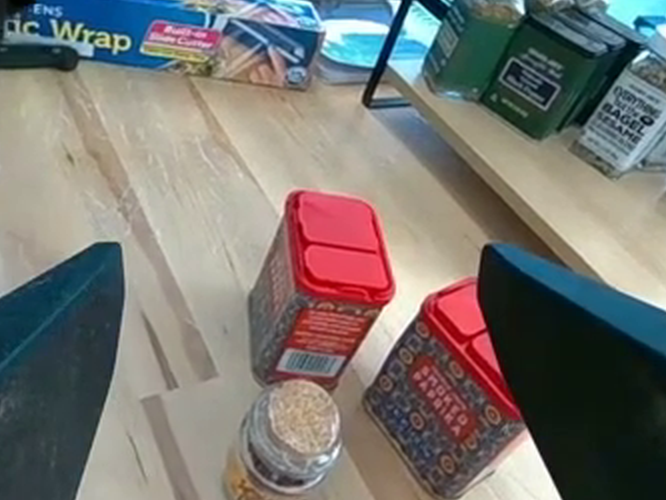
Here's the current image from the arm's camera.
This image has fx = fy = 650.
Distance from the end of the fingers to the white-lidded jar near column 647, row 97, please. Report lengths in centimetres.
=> Around 43.9 cm
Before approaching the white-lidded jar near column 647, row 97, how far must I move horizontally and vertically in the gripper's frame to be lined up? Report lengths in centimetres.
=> Right 27.0 cm; down 6.1 cm
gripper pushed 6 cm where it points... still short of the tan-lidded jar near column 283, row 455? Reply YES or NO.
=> YES
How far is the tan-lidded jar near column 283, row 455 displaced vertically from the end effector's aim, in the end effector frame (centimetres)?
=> Down 13.7 cm
